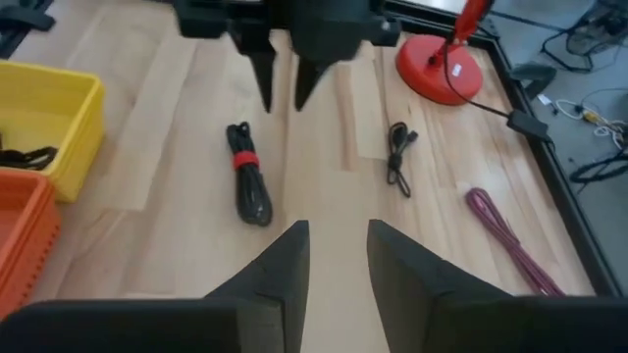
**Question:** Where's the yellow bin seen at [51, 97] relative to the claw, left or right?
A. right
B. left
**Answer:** B

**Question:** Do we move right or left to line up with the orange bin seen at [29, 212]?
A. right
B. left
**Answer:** B

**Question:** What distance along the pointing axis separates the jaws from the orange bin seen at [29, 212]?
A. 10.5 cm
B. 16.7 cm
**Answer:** A

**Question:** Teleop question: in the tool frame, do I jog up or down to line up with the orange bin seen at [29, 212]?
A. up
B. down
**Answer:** B

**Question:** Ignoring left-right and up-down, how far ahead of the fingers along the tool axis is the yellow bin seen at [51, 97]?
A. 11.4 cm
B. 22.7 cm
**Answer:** B

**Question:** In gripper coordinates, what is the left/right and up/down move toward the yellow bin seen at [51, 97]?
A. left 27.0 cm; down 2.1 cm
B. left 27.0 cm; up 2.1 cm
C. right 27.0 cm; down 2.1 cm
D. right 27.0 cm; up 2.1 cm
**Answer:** B

